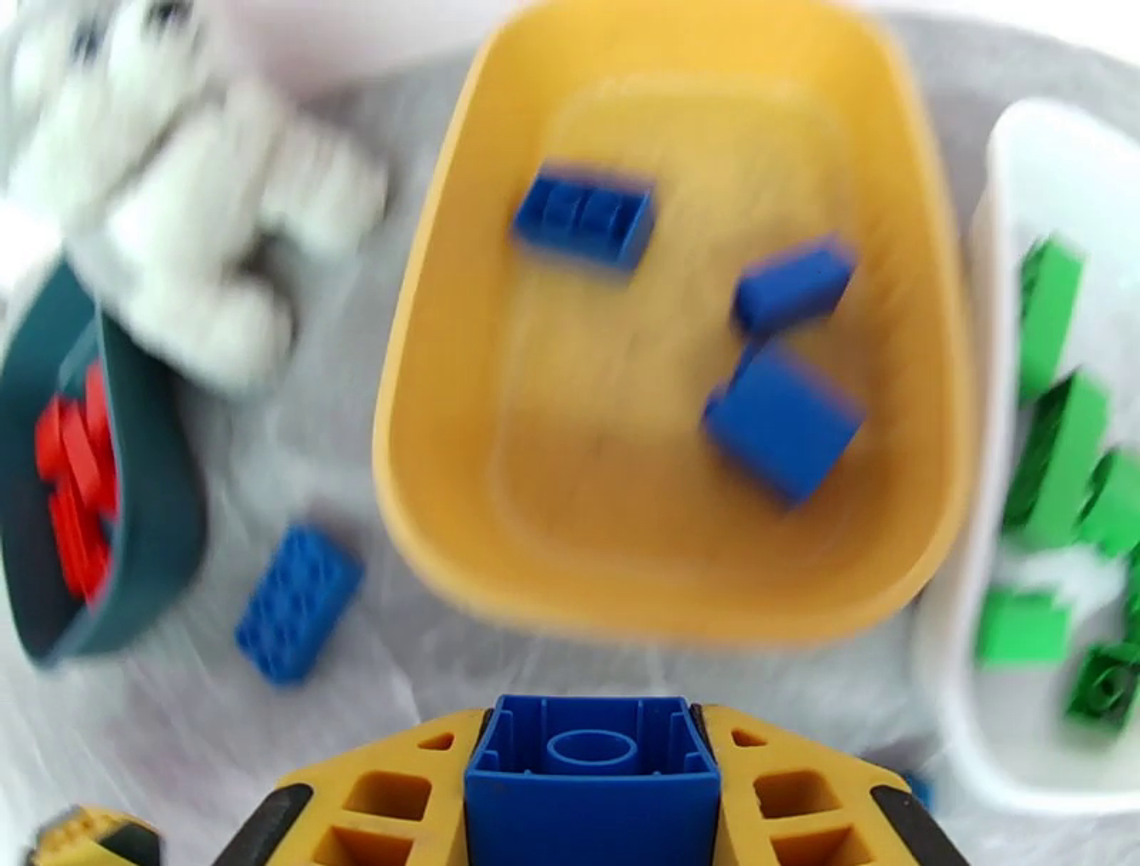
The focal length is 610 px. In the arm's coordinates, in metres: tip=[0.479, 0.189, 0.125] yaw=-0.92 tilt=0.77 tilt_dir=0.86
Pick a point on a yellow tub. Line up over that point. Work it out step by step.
Yellow tub: pixel (556, 492)
Where the gripper would land: (598, 736)
Offset right in the image ≈ -0.034 m
Offset up in the image ≈ 0.062 m
Image right, in the arm's axes = (cos(yaw), sin(yaw)) = (cos(-0.92), sin(-0.92)) = (0.606, -0.796)
Image up, in the arm's axes = (-sin(yaw), cos(yaw)) = (0.796, 0.606)
Move = offset right * image right + offset up * image up = -0.034 * (0.606, -0.796) + 0.062 * (0.796, 0.606) = (0.029, 0.065) m
New position = tip + move = (0.479, 0.189) + (0.029, 0.065) = (0.508, 0.254) m
Distance to move = sqrt(0.029^2 + 0.065^2) = 0.071 m
Lined up before moving (within 0.02 m)? 0.071 >= 0.02, so no
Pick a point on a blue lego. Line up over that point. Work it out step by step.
Blue lego: pixel (576, 779)
Where the gripper would land: (598, 736)
Offset right in the image ≈ 0.003 m
Offset up in the image ≈ 0.003 m
Image right, in the arm's axes = (cos(yaw), sin(yaw)) = (cos(-0.92), sin(-0.92)) = (0.606, -0.796)
Image up, in the arm's axes = (-sin(yaw), cos(yaw)) = (0.796, 0.606)
Move = offset right * image right + offset up * image up = 0.003 * (0.606, -0.796) + 0.003 * (0.796, 0.606) = (0.004, -0.001) m
New position = tip + move = (0.479, 0.189) + (0.004, -0.001) = (0.483, 0.188) m
Distance to move = sqrt(0.004^2 + (-0.001)^2) = 0.004 m
Lined up before moving (within 0.02 m)? 0.004 < 0.02, so yes
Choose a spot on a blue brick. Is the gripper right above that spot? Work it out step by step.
Blue brick: pixel (777, 419)
Where the gripper would land: (598, 736)
Offset right in the image ≈ 0.041 m
Offset up in the image ≈ 0.075 m
Image right, in the arm's axes = (cos(yaw), sin(yaw)) = (cos(-0.92), sin(-0.92)) = (0.606, -0.796)
Image up, in the arm's axes = (-sin(yaw), cos(yaw)) = (0.796, 0.606)
Move = offset right * image right + offset up * image up = 0.041 * (0.606, -0.796) + 0.075 * (0.796, 0.606) = (0.085, 0.013) m
New position = tip + move = (0.479, 0.189) + (0.085, 0.013) = (0.564, 0.202) m
Distance to move = sqrt(0.085^2 + 0.013^2) = 0.086 m
Lined up (within 0.02 m)? 0.086 >= 0.02, so no
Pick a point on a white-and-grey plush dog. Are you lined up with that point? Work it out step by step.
White-and-grey plush dog: pixel (164, 164)
Where the gripper would land: (598, 736)
Offset right in the image ≈ -0.160 m
Offset up in the image ≈ 0.166 m
Image right, in the arm's axes = (cos(yaw), sin(yaw)) = (cos(-0.92), sin(-0.92)) = (0.606, -0.796)
Image up, in the arm's axes = (-sin(yaw), cos(yaw)) = (0.796, 0.606)
Move = offset right * image right + offset up * image up = -0.160 * (0.606, -0.796) + 0.166 * (0.796, 0.606) = (0.035, 0.228) m
New position = tip + move = (0.479, 0.189) + (0.035, 0.228) = (0.514, 0.417) m
Distance to move = sqrt(0.035^2 + 0.228^2) = 0.231 m
Lined up (within 0.02 m)? 0.231 >= 0.02, so no
